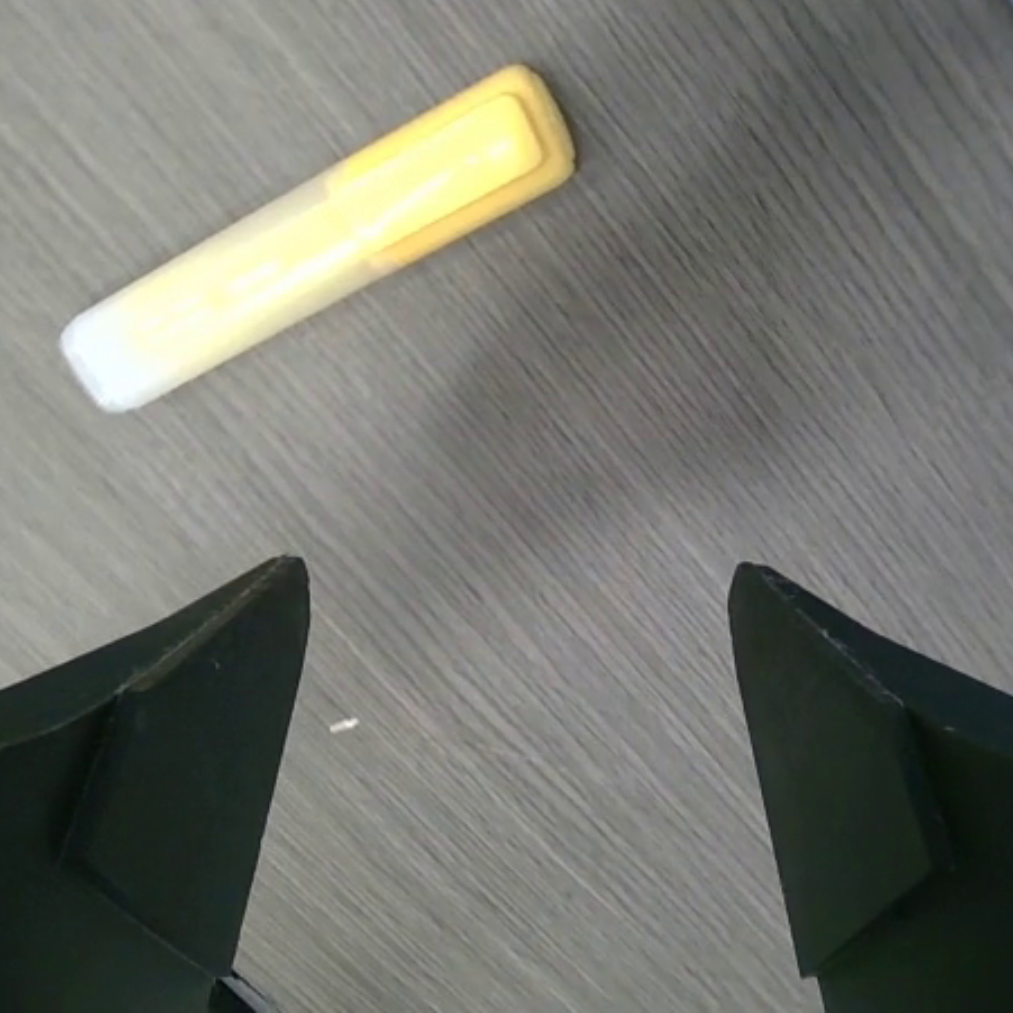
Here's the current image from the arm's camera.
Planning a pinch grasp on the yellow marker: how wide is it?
roughly 2.3 cm
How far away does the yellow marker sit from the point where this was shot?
roughly 16.3 cm
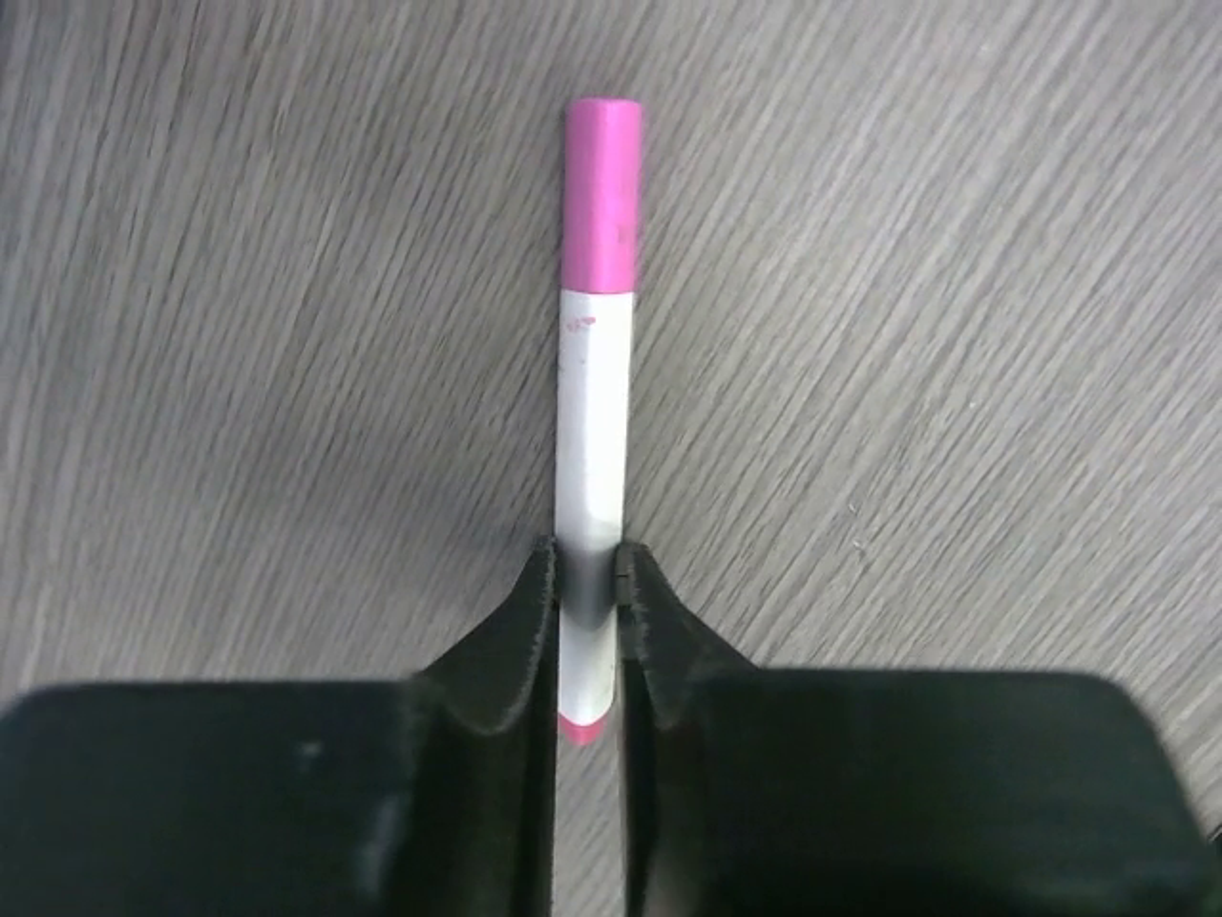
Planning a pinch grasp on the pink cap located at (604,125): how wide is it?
roughly 1.2 cm
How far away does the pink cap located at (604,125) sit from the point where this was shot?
roughly 11.9 cm
